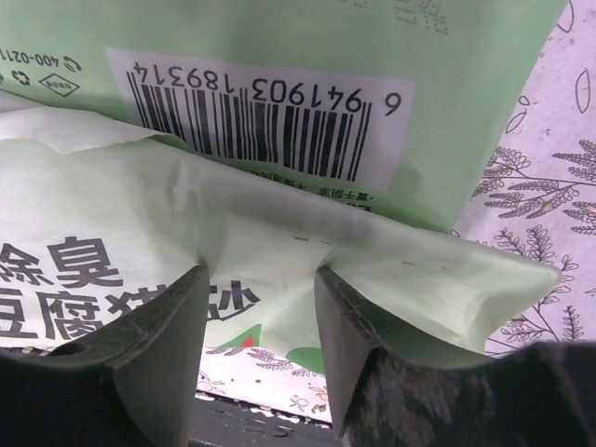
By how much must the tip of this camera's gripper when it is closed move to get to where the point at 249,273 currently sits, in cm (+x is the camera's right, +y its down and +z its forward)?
(-0.5, -0.2, -0.1)

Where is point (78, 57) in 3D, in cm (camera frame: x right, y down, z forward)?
(-5.6, -4.2, 9.8)

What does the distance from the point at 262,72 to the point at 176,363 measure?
2.96 inches

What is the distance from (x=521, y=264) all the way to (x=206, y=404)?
16.8 cm

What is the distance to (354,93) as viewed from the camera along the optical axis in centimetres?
10.5

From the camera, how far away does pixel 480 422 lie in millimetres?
45

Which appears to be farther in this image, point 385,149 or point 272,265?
point 272,265

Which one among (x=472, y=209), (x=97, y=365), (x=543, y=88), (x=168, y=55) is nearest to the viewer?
(x=97, y=365)

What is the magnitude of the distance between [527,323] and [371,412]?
0.416 feet

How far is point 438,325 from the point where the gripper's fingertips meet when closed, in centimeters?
6.7

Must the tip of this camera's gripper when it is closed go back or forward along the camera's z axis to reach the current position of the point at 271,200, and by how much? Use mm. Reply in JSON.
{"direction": "back", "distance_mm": 30}

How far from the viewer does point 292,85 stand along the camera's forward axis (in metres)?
0.103

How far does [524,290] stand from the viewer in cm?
13.8

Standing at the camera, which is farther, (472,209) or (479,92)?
(472,209)

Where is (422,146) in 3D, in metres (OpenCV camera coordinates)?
(0.034, -0.021, 0.114)

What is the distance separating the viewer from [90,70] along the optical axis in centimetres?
10.0

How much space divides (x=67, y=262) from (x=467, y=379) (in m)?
0.143

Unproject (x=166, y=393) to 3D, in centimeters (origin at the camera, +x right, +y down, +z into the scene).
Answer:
(-2.9, 3.7, 8.5)

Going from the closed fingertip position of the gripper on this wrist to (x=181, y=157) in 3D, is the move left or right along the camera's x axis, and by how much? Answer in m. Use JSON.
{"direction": "left", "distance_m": 0.020}

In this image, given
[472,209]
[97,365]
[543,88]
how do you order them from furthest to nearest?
[472,209]
[543,88]
[97,365]

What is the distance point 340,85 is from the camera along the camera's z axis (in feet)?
0.339

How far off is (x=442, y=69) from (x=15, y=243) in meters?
0.149

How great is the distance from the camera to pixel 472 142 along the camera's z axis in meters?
0.114

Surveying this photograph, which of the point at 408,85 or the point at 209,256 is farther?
the point at 209,256

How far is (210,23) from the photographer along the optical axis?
0.093m

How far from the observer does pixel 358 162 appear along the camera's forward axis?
0.116 meters

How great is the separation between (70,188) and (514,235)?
15.6 cm
